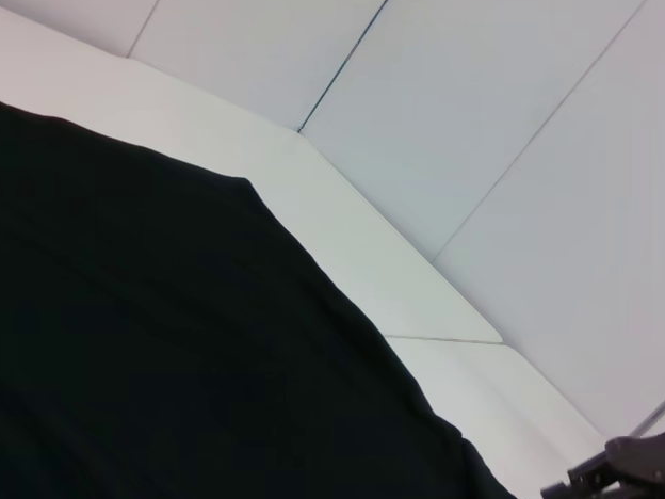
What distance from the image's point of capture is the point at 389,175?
1122mm

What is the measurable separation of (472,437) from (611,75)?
1.848 feet

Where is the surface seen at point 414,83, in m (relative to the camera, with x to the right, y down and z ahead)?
(0.137, -0.279, 1.099)

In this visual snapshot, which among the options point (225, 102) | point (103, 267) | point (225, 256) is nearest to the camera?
point (103, 267)

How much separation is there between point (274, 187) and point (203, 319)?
1.356 feet

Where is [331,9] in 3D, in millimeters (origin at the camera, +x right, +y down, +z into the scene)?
(-1, -402, 1094)

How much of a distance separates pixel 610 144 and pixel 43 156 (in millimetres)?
718

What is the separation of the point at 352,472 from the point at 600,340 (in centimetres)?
56.8

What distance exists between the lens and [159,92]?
0.905 metres

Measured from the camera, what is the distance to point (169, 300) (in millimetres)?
487

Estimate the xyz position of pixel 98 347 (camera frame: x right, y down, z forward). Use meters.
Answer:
(-0.142, 0.059, 0.395)

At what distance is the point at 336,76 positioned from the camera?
1.193m

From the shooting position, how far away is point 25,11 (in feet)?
2.702

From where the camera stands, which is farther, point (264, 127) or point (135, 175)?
point (264, 127)

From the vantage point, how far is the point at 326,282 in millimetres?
673

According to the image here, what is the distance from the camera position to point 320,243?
809 mm

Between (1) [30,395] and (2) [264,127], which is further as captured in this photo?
(2) [264,127]

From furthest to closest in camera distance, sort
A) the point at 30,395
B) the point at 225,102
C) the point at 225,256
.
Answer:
the point at 225,102 → the point at 225,256 → the point at 30,395

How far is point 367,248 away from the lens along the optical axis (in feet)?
2.993

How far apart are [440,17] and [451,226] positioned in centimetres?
34.5

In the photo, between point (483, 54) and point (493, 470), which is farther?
point (483, 54)

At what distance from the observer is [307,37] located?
1106mm

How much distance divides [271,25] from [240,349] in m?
0.714
